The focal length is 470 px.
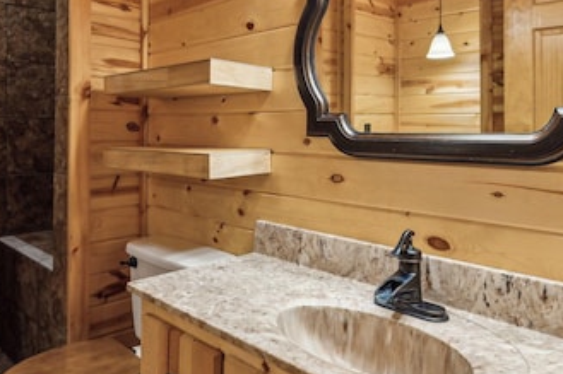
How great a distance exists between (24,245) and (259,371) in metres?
1.96

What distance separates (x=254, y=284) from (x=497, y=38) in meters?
0.82

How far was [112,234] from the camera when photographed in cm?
195

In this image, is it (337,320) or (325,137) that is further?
(325,137)

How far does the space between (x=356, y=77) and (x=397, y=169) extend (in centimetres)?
29

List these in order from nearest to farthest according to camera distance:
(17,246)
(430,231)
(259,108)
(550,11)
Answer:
(550,11) → (430,231) → (259,108) → (17,246)

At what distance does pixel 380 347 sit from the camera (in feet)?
3.72

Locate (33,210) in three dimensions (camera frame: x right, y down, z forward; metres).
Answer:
(-1.49, 0.14, 2.68)

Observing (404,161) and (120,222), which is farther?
(120,222)

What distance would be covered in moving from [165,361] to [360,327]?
46cm

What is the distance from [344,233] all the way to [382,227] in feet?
0.39

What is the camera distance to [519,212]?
111 cm

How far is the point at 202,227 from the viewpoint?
1.81m

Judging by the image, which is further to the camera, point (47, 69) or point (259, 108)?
point (47, 69)

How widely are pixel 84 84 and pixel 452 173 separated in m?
1.38

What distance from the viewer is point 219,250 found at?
1732 millimetres

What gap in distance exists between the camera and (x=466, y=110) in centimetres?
117

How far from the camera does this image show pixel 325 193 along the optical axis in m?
1.43

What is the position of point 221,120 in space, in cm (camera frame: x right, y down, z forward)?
(-23, -25, 172)

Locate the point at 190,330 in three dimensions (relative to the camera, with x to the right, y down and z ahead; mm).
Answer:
(-205, 313, 1056)

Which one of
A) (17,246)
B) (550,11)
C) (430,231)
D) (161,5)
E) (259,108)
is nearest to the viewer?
(550,11)

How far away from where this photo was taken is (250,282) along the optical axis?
127 centimetres

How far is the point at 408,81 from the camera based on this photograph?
1.26 metres
